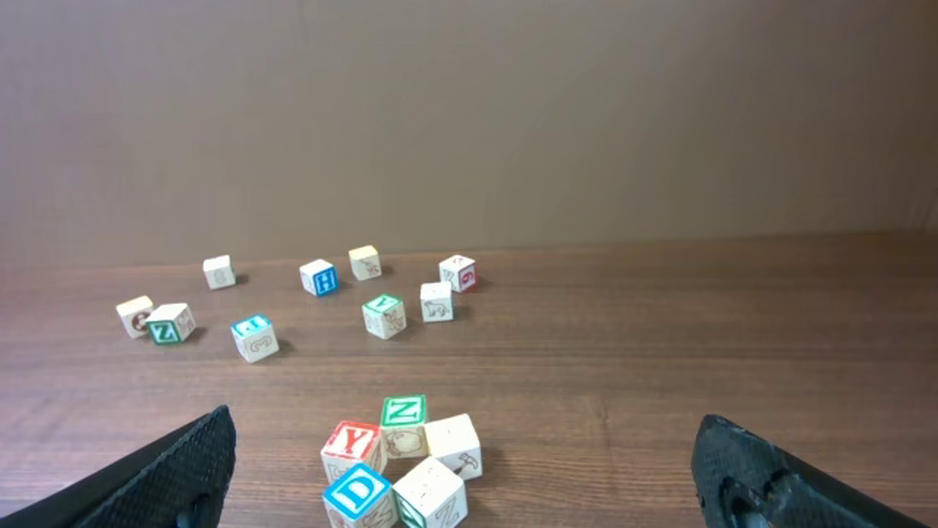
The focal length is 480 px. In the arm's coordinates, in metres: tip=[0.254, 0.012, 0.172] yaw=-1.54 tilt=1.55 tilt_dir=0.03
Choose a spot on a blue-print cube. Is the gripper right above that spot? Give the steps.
Blue-print cube: pixel (359, 496)
Where the gripper would land: below the image
Gap right in the image ≈ -0.071 m
Gap up in the image ≈ 0.115 m
Image right, in the arm's axes = (cos(yaw), sin(yaw)) = (cos(-1.54), sin(-1.54)) = (0.031, -1.000)
Image up, in the arm's axes = (-sin(yaw), cos(yaw)) = (1.000, 0.031)
Move = gap right × image right + gap up × image up = -0.071 × (0.031, -1.000) + 0.115 × (1.000, 0.031) = (0.113, 0.075) m
New position = tip + move = (0.254, 0.012) + (0.113, 0.075) = (0.367, 0.087) m
Distance to move = √(0.113² + 0.075²) = 0.136 m
Lined up (within 0.02 m)? 0.136 ≥ 0.02, so no
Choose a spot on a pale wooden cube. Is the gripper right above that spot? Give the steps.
Pale wooden cube: pixel (431, 489)
Where the gripper would land: below the image
Gap right in the image ≈ -0.030 m
Gap up in the image ≈ 0.118 m
Image right, in the arm's axes = (cos(yaw), sin(yaw)) = (cos(-1.54), sin(-1.54)) = (0.031, -1.000)
Image up, in the arm's axes = (-sin(yaw), cos(yaw)) = (1.000, 0.031)
Move = gap right × image right + gap up × image up = -0.030 × (0.031, -1.000) + 0.118 × (1.000, 0.031) = (0.117, 0.034) m
New position = tip + move = (0.254, 0.012) + (0.117, 0.034) = (0.371, 0.046) m
Distance to move = √(0.117² + 0.034²) = 0.122 m
Lined up (within 0.02 m)? 0.122 ≥ 0.02, so no
